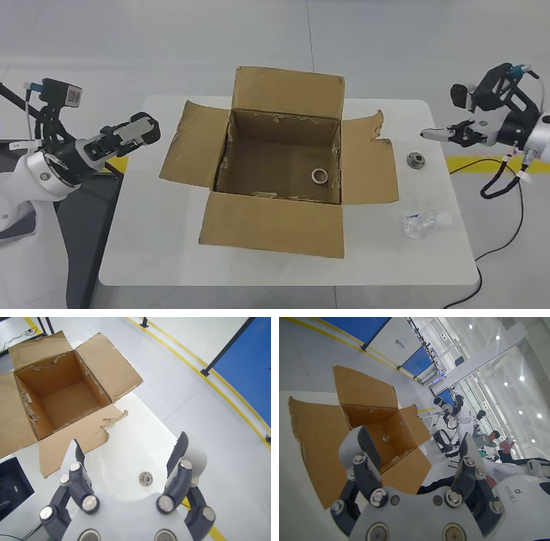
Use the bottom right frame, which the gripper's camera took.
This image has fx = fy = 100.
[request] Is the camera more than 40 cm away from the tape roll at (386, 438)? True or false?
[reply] true
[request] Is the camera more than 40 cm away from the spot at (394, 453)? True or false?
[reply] true
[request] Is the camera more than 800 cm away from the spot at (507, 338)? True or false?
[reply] false
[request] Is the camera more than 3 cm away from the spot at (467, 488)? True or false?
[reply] true
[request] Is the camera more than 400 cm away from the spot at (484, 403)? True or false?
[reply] true
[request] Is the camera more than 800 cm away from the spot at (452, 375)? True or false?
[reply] false
